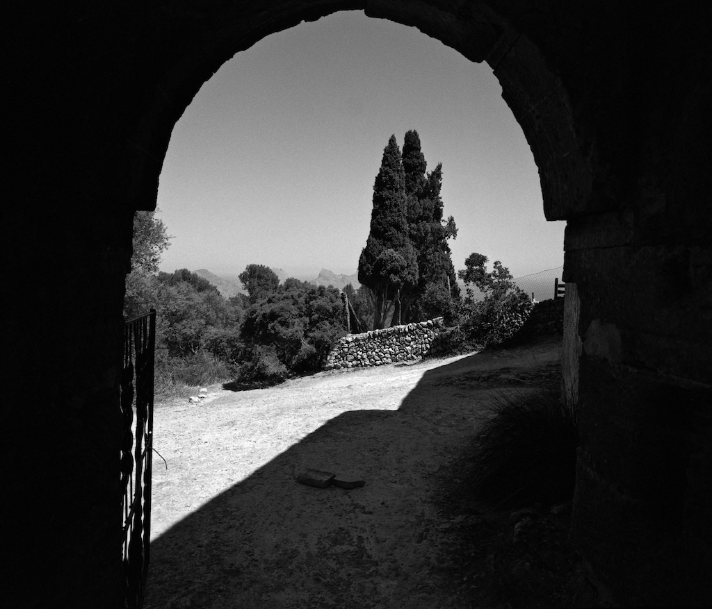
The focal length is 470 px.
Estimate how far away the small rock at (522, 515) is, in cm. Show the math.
Edge pixels: (510, 520), (534, 509)
Actual span ≈ 19.9 cm
Span in the image = √((534 - 510)² + (520 - 509)²) = 26 px
Depth = focal length × actual span / span in the image = 470 × 19.9 / 26 = 359.7 cm
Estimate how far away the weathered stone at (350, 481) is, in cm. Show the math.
Edge pixels: (331, 482), (365, 482)
Actual span ≈ 36.2 cm
Span in the image = 365 - 331 = 34 px
Depth = focal length × actual span / span in the image = 470 × 36.2 / 34 = 500.4 cm
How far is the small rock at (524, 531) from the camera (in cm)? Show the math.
Edge pixels: (531, 518), (512, 541)
Actual span ≈ 19.9 cm
Span in the image = √((531 - 512)² + (541 - 518)²) = 30 px
Depth = focal length × actual span / span in the image = 470 × 19.9 / 30 = 311.8 cm
